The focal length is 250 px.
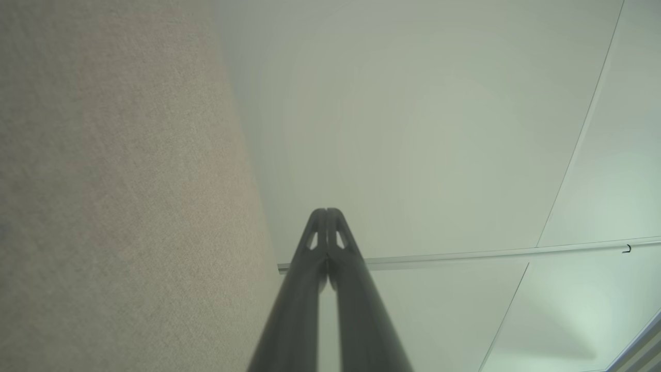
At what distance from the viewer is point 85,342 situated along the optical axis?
0.13 m

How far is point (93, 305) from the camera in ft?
0.44

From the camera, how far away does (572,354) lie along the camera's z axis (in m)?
1.21

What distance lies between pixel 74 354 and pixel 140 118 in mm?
150

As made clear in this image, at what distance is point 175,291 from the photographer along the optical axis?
0.661 ft

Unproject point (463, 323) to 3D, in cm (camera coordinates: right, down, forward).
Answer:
(60.8, 59.0, 116.5)

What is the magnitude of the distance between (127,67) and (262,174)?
62.1 centimetres

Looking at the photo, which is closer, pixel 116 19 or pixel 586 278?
pixel 116 19

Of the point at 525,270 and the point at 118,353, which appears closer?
the point at 118,353

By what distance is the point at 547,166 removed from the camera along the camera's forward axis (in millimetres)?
772

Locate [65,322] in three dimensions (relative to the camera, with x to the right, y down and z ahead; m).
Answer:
(-0.136, 0.064, 0.119)

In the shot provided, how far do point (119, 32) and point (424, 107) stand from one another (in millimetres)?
680

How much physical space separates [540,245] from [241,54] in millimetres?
1182

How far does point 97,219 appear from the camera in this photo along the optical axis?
14.0 cm

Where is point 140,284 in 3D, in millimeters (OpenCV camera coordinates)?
(-131, 59, 167)

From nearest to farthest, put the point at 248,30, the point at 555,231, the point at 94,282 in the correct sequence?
the point at 94,282 → the point at 248,30 → the point at 555,231

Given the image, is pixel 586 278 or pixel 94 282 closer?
pixel 94 282

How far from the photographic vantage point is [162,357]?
0.596 ft

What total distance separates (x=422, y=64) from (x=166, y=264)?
2.300ft

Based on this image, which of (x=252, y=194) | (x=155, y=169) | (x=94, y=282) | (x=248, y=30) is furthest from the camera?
(x=248, y=30)

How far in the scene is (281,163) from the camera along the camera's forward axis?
77.1 centimetres

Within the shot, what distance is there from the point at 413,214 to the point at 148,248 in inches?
31.72

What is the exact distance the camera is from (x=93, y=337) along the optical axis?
0.13m
